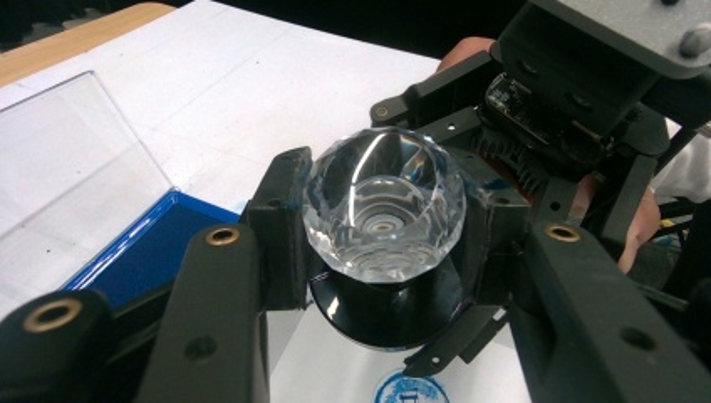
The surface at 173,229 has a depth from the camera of 8.9 inches.
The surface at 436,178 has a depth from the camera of 3.3 inches.
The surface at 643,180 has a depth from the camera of 4.8 inches.
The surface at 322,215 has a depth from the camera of 3.3 inches.
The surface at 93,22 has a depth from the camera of 18.4 inches.
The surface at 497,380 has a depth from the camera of 7.9 inches.
